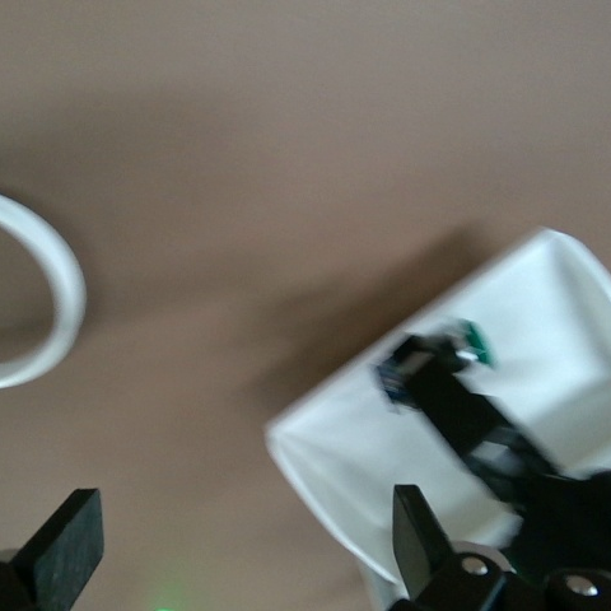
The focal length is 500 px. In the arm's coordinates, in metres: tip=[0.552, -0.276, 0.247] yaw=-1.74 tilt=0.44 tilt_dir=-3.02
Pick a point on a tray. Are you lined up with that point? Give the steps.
Tray: pixel (582, 357)
Where the gripper would land: (221, 234)
Offset right in the picture ≈ 0.293 m
Offset up in the picture ≈ -0.106 m
Picture right, in the arm's axes = (cos(yaw), sin(yaw)) = (cos(-1.74), sin(-1.74)) = (-0.168, -0.986)
Picture up, in the arm's axes = (-sin(yaw), cos(yaw)) = (0.986, -0.168)
Move = offset right × picture right + offset up × picture up = 0.293 × (-0.168, -0.986) + (-0.106) × (0.986, -0.168) = (-0.154, -0.271) m
Goal = tip + move = (0.552, -0.276) + (-0.154, -0.271) = (0.398, -0.547) m
Length of the move = √((-0.154)² + (-0.271)²) = 0.312 m
Lined up (within 0.02 m)? 0.312 ≥ 0.02, so no
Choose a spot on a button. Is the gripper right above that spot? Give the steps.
Button: pixel (470, 344)
Where the gripper would land: (221, 234)
Offset right in the picture ≈ 0.165 m
Offset up in the picture ≈ -0.057 m
Picture right, in the arm's axes = (cos(yaw), sin(yaw)) = (cos(-1.74), sin(-1.74)) = (-0.168, -0.986)
Picture up, in the arm's axes = (-sin(yaw), cos(yaw)) = (0.986, -0.168)
Move = offset right × picture right + offset up × picture up = 0.165 × (-0.168, -0.986) + (-0.057) × (0.986, -0.168) = (-0.084, -0.153) m
Goal = tip + move = (0.552, -0.276) + (-0.084, -0.153) = (0.468, -0.429) m
Length of the move = √((-0.084)² + (-0.153)²) = 0.175 m
Lined up (within 0.02 m)? 0.175 ≥ 0.02, so no
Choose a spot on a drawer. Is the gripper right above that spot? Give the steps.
Drawer: pixel (379, 446)
Where the gripper would land: (221, 234)
Offset right in the picture ≈ 0.141 m
Offset up in the picture ≈ -0.229 m
Picture right, in the arm's axes = (cos(yaw), sin(yaw)) = (cos(-1.74), sin(-1.74)) = (-0.168, -0.986)
Picture up, in the arm's axes = (-sin(yaw), cos(yaw)) = (0.986, -0.168)
Move = offset right × picture right + offset up × picture up = 0.141 × (-0.168, -0.986) + (-0.229) × (0.986, -0.168) = (-0.249, -0.101) m
Goal = tip + move = (0.552, -0.276) + (-0.249, -0.101) = (0.303, -0.377) m
Length of the move = √((-0.249)² + (-0.101)²) = 0.269 m
Lined up (within 0.02 m)? 0.269 ≥ 0.02, so no
